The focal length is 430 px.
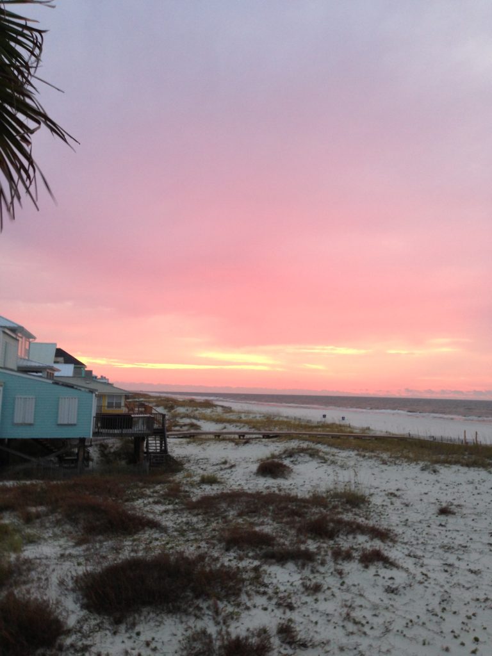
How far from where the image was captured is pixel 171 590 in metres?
9.23

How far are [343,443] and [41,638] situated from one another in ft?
95.1

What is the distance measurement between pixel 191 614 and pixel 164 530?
5355mm

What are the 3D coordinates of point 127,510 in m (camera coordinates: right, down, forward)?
(-4.24, 6.53, 15.52)

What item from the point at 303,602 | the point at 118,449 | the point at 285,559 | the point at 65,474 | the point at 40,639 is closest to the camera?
the point at 40,639

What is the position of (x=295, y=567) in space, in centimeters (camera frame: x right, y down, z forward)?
(124, 607, 1102)

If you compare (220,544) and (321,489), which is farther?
(321,489)

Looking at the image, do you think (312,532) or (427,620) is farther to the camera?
(312,532)

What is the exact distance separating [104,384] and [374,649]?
34.0 meters

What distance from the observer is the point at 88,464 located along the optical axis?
27.5 meters

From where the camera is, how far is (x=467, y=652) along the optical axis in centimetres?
763

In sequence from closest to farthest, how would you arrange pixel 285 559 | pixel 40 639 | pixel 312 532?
1. pixel 40 639
2. pixel 285 559
3. pixel 312 532

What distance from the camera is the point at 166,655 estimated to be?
296 inches

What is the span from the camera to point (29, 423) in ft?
79.7

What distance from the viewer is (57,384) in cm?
2503

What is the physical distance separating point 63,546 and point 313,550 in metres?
6.98

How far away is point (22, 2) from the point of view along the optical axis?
309 centimetres

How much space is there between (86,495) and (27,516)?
10.5 ft

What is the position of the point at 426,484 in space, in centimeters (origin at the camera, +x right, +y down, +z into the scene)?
(869, 755, 2095)

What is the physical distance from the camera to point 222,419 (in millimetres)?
59406

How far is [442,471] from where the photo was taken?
23562 millimetres

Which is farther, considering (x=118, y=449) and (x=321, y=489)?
(x=118, y=449)

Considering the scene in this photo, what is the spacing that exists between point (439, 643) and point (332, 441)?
27.5 m
